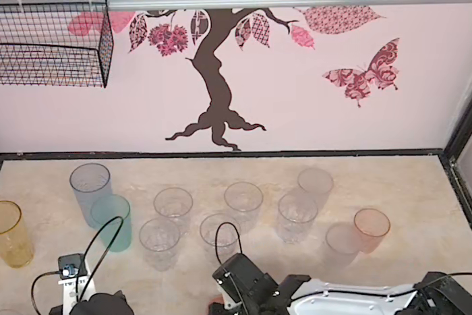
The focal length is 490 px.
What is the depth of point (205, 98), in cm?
116.2
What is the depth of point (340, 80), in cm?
114.2
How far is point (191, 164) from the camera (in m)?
1.224
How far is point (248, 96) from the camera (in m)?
1.168
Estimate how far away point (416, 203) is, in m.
1.145
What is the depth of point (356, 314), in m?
0.577
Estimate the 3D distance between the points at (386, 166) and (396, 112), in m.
0.132
